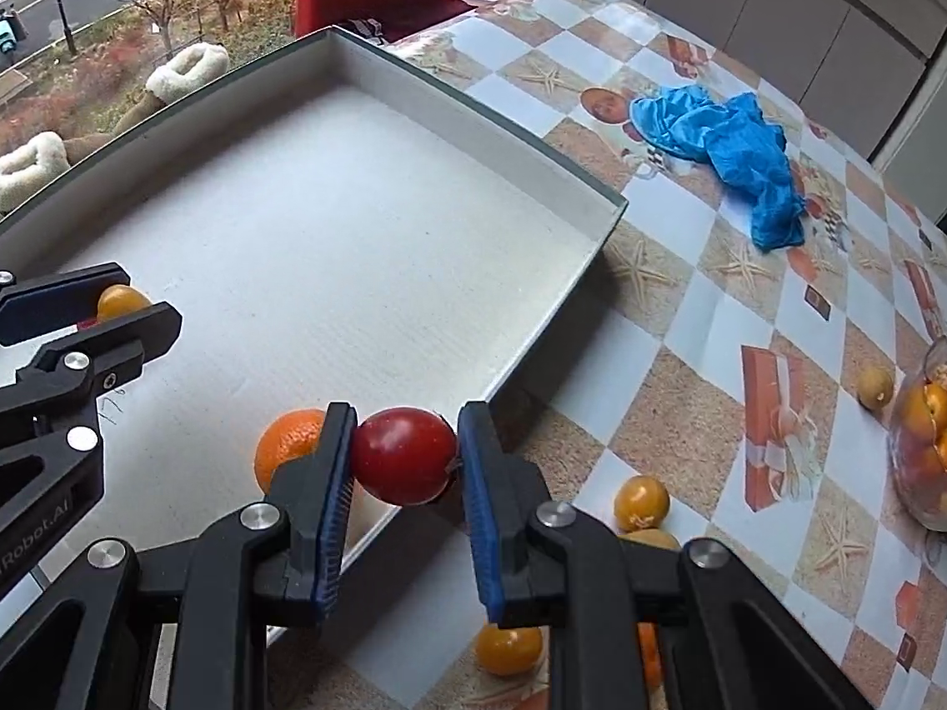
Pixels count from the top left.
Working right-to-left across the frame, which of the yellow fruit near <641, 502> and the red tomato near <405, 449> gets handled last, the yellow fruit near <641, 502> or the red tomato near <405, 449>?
the red tomato
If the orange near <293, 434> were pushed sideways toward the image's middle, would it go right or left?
right
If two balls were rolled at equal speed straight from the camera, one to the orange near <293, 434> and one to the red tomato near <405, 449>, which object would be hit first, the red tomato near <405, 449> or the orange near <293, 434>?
the red tomato
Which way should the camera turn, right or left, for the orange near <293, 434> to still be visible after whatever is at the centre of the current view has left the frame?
left
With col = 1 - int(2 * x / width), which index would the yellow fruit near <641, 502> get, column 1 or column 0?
column 0
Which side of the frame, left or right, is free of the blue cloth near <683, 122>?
left
